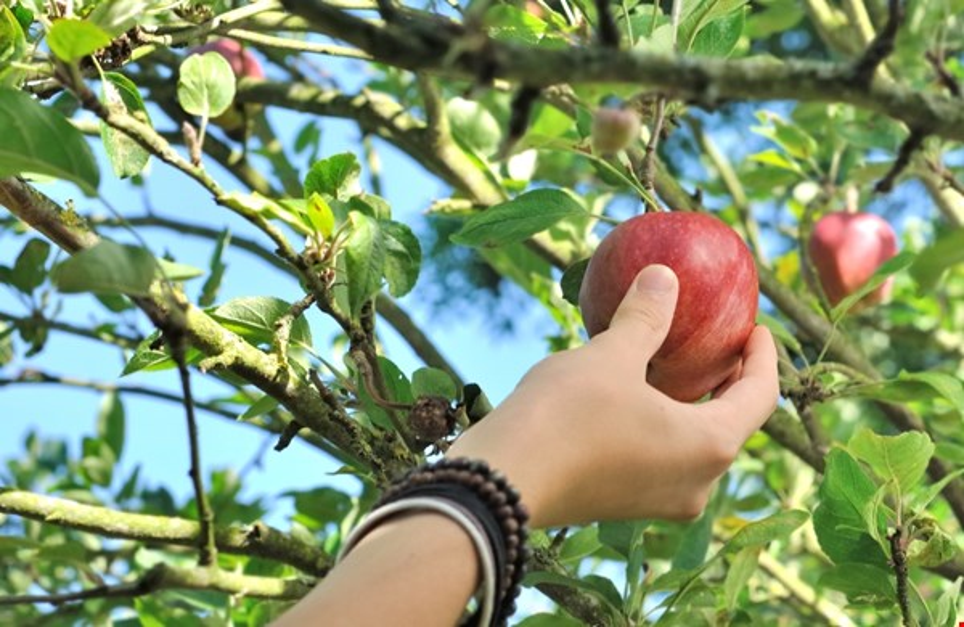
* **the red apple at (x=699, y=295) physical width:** 78 mm
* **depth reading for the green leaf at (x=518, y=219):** 991 mm
